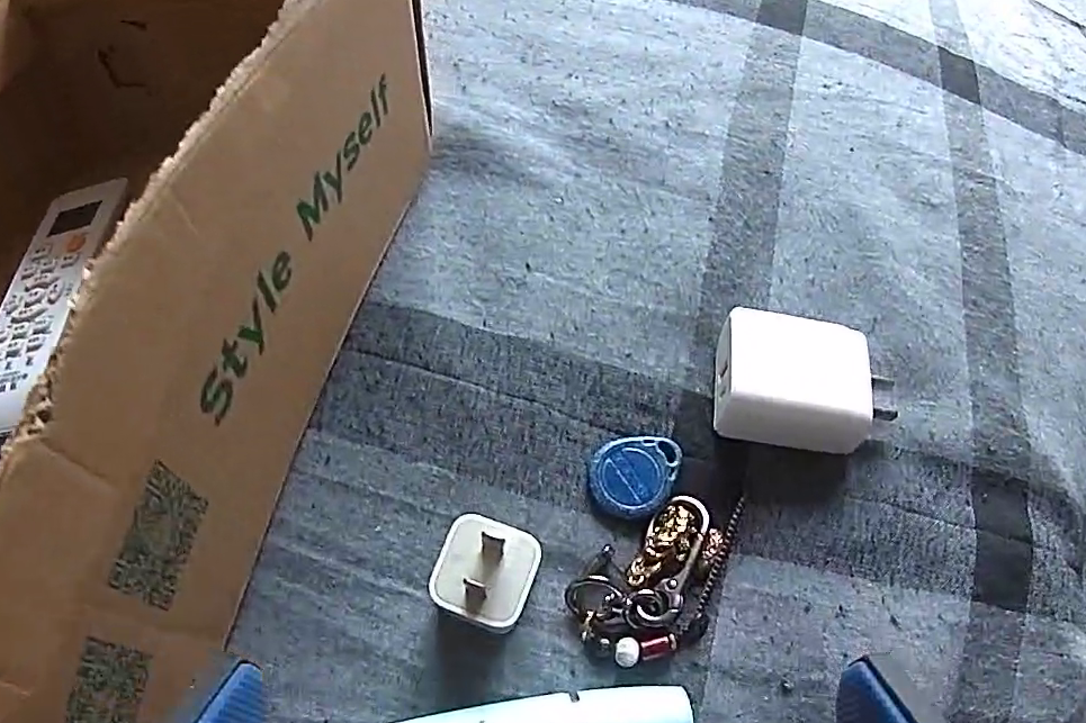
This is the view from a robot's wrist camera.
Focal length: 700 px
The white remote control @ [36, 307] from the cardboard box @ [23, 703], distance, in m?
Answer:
Looks like 0.187 m.
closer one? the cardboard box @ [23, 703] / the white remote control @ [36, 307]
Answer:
That would be the cardboard box.
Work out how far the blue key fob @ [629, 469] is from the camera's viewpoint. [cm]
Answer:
Roughly 22.4 cm.
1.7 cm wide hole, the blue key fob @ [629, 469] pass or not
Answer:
No
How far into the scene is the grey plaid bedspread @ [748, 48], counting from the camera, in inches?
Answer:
Looks like 12.4 in.
